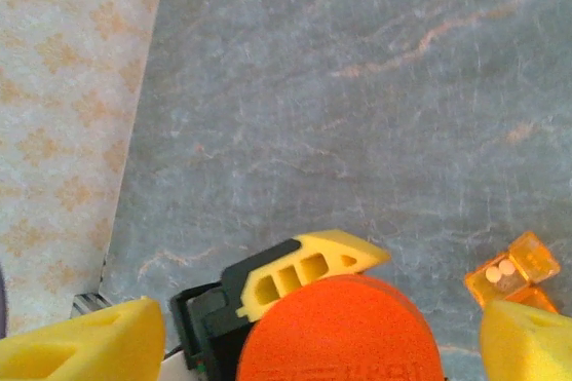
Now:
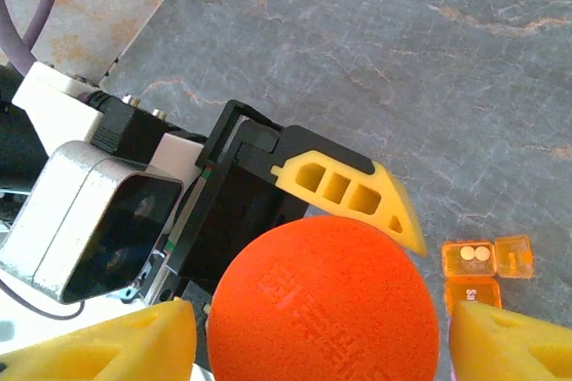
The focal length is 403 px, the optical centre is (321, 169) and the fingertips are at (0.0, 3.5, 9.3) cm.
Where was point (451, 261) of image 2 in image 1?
[483, 291]
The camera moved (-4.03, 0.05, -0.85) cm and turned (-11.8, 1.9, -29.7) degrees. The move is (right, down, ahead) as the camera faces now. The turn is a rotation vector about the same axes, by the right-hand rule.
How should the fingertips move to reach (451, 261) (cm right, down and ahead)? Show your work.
Match in image 1: (483, 291)
Lens distortion: small
Corrected for the turn = (483, 291) rotated by (11.8, -1.9, 29.7) degrees = (404, 263)
Shift in x = 404 - 451 = -47 px
Pixels from centre = 404 - 321 = 83 px
Depth = (focal length · move right - pixels from centre · move ahead) / shift = (403 · (-4.03) - 83 · (-0.85)) / (-47) = (-1624.09 - (-70.55)) / (-47) = -1553.54 / (-47) = 33.1 cm
Right of the camera = (x - centre x) · depth / focal length = (451 - 321) · 33.1 / 403 = 10.7 cm
Down from the camera = (y - centre y) · depth / focal length = (261 - 169) · 33.1 / 403 = 7.6 cm
From the fingertips = (right, down, depth) - fingertips = (10.7, 7.6, 33.1) - (0.0, 3.5, 9.3) = (10.7, 4.1, 23.8) cm
Between the fingers? no
